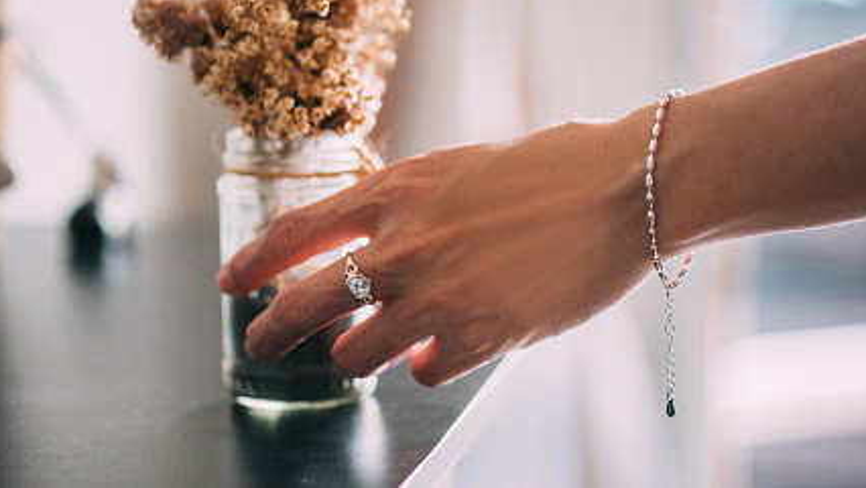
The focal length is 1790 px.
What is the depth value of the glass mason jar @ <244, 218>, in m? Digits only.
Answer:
0.686
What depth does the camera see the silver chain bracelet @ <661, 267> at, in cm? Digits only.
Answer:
64.1
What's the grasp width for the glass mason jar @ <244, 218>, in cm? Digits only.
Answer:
4.9
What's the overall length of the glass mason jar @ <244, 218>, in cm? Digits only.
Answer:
10.0
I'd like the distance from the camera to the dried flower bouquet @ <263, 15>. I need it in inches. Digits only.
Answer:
25.2
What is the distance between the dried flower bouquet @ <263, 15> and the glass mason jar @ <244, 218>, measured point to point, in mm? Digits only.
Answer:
88
